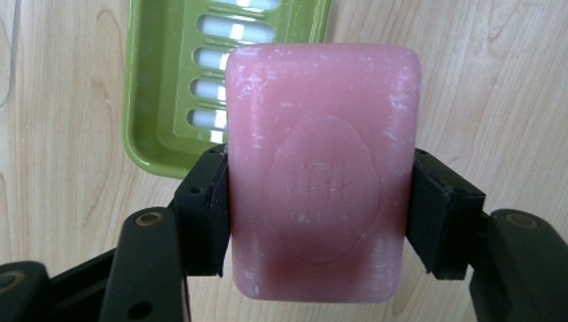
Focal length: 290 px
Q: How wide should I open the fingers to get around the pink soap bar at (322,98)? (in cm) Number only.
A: 4.8
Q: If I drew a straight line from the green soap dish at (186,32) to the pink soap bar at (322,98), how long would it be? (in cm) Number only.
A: 12.4
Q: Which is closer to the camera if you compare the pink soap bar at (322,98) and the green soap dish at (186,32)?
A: pink soap bar
